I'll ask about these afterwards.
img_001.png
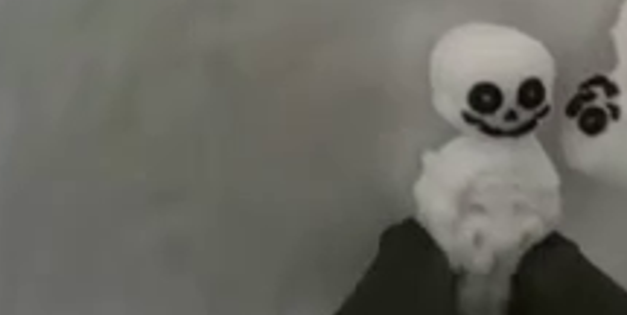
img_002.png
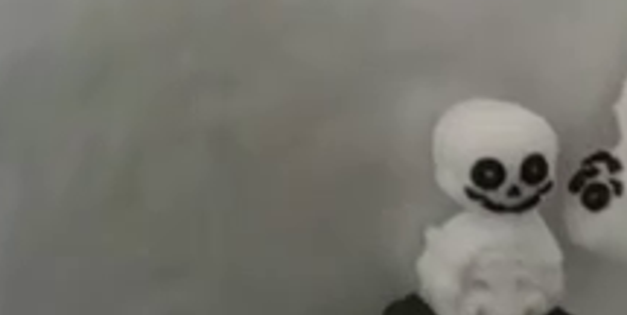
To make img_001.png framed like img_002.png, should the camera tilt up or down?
Up
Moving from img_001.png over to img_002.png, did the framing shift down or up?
Up
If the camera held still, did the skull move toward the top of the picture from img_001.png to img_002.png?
No
